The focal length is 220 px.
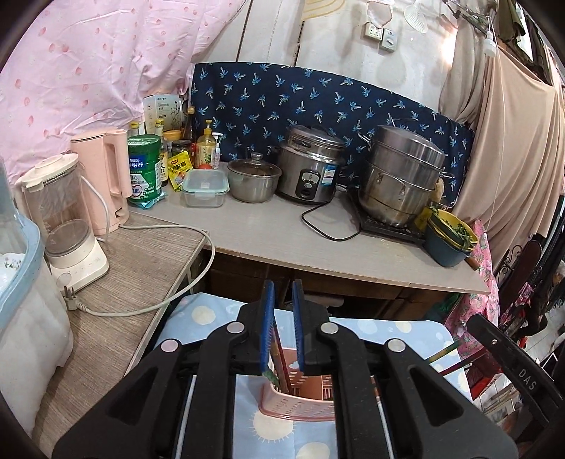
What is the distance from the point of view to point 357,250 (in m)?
0.613

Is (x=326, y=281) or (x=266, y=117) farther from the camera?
(x=266, y=117)

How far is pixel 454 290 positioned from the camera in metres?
0.539

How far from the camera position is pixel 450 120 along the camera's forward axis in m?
0.740

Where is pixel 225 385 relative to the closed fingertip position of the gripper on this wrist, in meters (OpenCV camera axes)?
(-0.016, 0.009, -0.083)

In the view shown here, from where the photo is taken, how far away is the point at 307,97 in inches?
31.91

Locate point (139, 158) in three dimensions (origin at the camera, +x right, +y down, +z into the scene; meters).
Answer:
(-0.393, -0.194, 0.477)

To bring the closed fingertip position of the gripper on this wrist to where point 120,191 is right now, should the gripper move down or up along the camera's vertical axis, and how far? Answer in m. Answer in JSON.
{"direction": "up", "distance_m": 0.117}

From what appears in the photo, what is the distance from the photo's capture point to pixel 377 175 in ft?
2.140

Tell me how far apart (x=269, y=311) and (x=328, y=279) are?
61.3 cm

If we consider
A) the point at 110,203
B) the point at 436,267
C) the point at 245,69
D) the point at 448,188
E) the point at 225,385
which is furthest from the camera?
the point at 448,188

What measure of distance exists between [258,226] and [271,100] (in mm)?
601

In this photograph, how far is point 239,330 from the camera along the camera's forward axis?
0.074 m

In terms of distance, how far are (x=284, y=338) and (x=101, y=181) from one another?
0.508 metres

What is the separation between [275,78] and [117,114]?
2.123 feet

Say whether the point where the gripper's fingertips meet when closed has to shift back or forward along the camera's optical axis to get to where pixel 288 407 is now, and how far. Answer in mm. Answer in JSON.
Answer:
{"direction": "forward", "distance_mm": 72}

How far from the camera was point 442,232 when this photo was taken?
60.6cm

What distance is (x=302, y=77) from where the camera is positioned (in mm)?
762

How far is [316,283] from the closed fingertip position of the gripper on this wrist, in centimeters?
58.5

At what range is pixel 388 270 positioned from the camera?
1.832 ft

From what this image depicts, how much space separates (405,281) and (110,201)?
788mm

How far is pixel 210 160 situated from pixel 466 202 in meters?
1.238

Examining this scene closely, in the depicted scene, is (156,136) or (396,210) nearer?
(156,136)

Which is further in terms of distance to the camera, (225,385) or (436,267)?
(436,267)

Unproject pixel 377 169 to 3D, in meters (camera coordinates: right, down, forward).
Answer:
(0.308, -0.195, 0.648)

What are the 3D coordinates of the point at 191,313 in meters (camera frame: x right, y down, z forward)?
(-0.182, 0.167, 0.379)

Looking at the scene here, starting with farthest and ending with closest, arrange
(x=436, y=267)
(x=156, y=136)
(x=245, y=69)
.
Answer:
(x=245, y=69) > (x=436, y=267) > (x=156, y=136)
